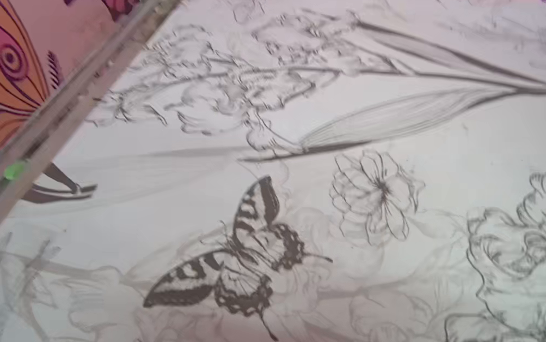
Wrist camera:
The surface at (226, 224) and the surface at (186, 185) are 3.8 centimetres apart.
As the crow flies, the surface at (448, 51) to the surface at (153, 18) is 28.5 centimetres.
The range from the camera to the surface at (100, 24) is 41.3 centimetres.
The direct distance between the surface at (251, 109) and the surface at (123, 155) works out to 8.9 centimetres.
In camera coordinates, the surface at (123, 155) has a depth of 24.8 centimetres.
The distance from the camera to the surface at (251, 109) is 26.7 centimetres.
